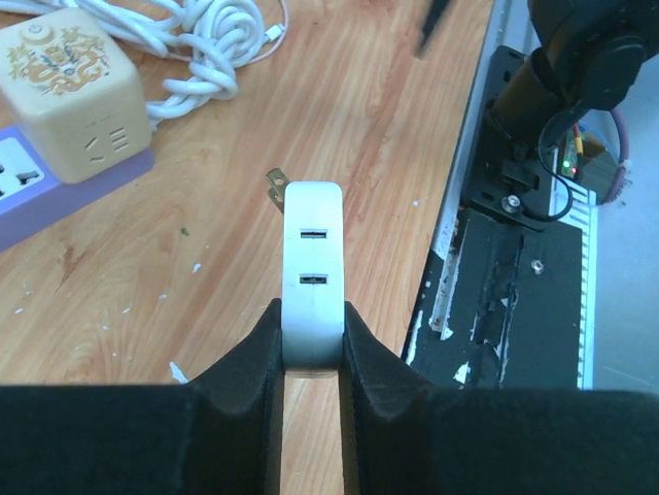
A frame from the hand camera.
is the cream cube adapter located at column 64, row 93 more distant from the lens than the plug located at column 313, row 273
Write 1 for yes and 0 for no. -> 1
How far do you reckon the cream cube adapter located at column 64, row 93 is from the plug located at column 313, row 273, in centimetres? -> 15.8cm
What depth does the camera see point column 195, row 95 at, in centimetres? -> 29.4cm
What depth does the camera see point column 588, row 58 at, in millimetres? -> 276mm
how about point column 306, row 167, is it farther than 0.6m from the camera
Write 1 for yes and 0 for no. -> 0
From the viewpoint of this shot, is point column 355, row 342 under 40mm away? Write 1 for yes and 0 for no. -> 0
